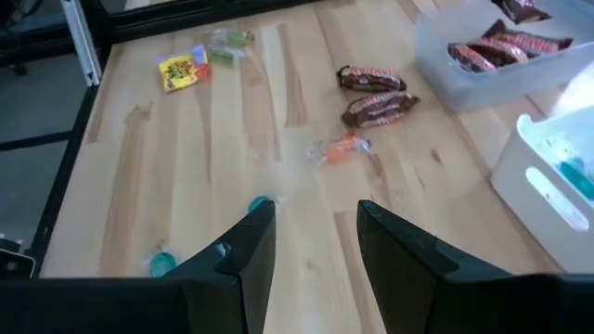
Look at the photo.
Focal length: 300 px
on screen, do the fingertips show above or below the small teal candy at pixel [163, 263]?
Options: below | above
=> above
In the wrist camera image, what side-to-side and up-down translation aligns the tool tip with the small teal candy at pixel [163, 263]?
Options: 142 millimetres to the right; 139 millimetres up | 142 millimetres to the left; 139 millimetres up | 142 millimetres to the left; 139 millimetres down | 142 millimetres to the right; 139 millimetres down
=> 142 millimetres to the left; 139 millimetres down
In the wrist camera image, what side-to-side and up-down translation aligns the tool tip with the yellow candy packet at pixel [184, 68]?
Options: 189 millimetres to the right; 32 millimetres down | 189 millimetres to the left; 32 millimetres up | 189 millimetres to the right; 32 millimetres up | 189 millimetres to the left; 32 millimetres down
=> 189 millimetres to the left; 32 millimetres up
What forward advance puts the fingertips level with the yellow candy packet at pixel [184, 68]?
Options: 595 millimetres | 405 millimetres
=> 405 millimetres
